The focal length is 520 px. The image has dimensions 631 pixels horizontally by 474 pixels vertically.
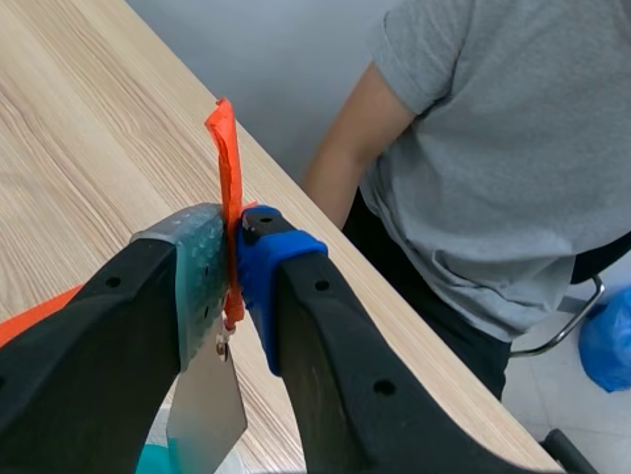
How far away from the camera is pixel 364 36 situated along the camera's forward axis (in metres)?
0.949

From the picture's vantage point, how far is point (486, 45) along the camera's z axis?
2.056 ft

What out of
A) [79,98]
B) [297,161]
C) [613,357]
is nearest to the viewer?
[79,98]

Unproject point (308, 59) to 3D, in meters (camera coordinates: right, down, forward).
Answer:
(-0.013, -0.342, 0.982)

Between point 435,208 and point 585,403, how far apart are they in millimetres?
1236

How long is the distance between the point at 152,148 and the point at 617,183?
1.852 feet

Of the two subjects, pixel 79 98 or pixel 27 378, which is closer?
pixel 27 378

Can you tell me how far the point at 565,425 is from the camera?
1559 millimetres

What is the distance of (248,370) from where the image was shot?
435mm

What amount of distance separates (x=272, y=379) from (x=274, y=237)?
1.160 ft

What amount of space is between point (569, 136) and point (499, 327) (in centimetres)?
32.2

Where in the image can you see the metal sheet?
(206, 421)

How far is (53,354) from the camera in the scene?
0.067 meters

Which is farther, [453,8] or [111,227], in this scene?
[453,8]

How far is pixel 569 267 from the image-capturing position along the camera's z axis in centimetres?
85.9

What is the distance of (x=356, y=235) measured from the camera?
860 mm

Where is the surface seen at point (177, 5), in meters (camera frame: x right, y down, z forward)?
(-0.243, -0.407, 0.875)

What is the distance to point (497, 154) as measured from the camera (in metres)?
0.697
